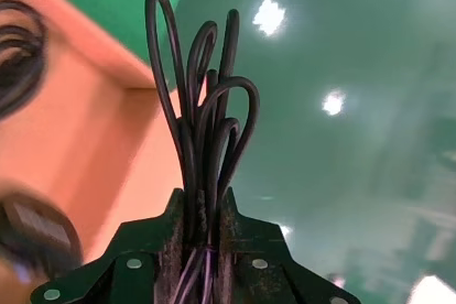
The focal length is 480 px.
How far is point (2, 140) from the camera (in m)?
0.380
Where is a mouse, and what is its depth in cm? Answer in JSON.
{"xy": [31, 238], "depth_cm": 38.8}
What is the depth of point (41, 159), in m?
0.407
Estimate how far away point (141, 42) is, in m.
0.446
